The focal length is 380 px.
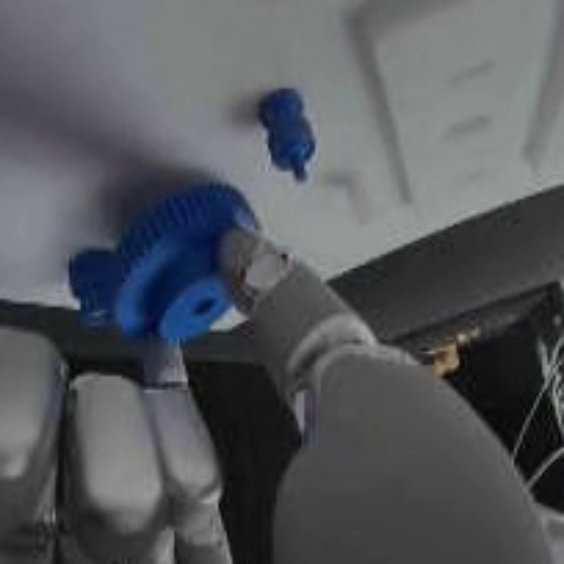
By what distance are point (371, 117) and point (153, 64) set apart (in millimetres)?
74

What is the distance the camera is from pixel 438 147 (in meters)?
0.145

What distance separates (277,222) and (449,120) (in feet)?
0.267

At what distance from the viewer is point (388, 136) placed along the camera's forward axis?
0.139 m

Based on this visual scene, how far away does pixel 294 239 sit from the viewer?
0.196 meters

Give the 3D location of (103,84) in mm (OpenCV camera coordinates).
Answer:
(-42, -41, 84)

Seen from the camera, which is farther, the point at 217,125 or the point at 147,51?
the point at 217,125

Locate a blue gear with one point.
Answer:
(178, 258)

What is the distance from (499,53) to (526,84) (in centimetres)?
2.5

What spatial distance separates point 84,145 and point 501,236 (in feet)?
0.975

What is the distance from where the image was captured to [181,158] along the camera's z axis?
119mm

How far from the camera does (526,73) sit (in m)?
0.113

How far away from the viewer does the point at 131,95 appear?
3.57 inches

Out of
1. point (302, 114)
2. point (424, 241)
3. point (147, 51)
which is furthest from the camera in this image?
point (424, 241)

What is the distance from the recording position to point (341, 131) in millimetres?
131

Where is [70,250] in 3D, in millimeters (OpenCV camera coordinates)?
(-82, -14, 135)

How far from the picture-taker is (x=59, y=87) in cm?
7.8

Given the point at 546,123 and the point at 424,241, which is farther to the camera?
the point at 424,241
